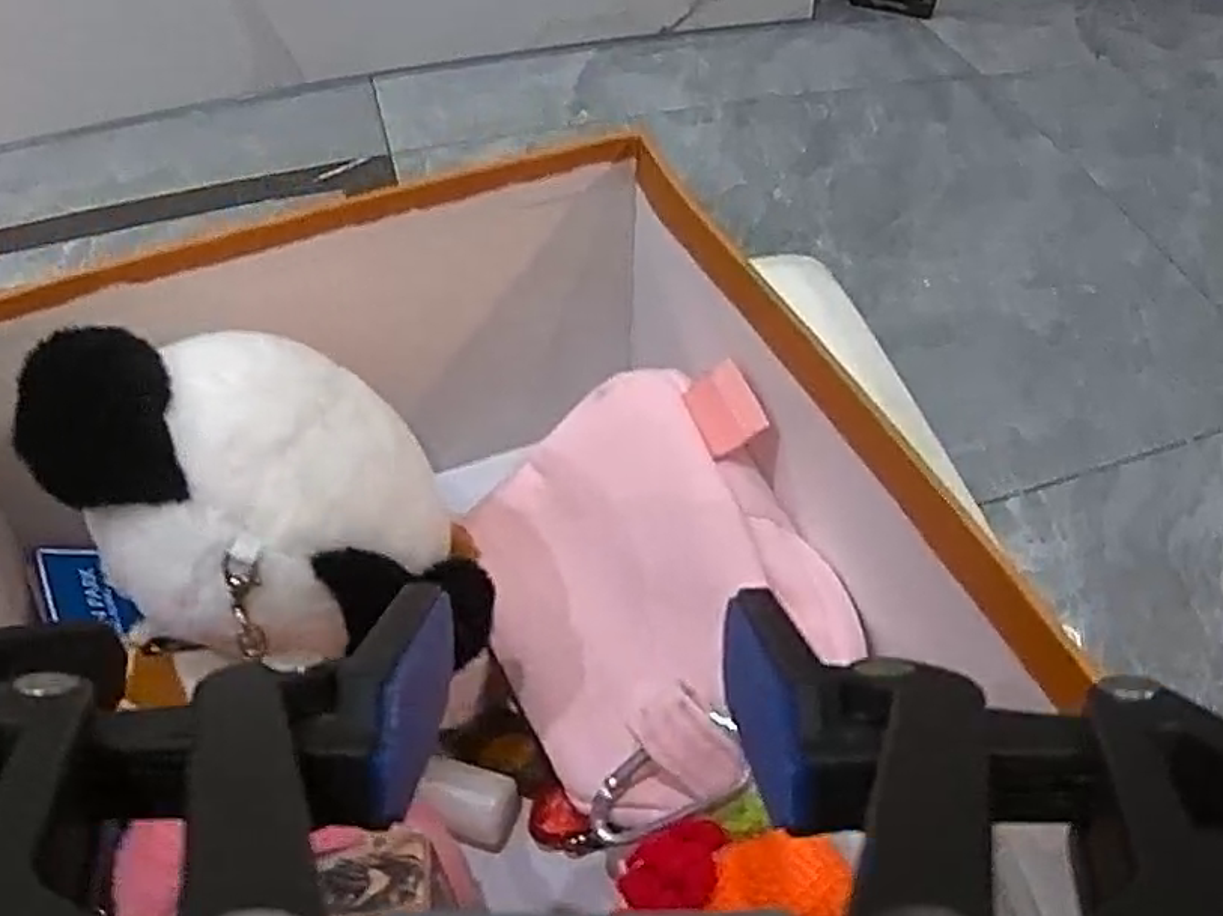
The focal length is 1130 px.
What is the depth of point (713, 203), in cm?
119.9
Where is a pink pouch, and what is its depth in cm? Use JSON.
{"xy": [623, 539], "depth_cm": 28.1}
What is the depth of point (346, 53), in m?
1.372
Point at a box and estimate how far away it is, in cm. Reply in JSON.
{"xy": [489, 294], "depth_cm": 32.9}
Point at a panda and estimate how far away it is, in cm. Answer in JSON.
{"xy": [221, 464], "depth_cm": 21.2}
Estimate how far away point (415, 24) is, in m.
1.373
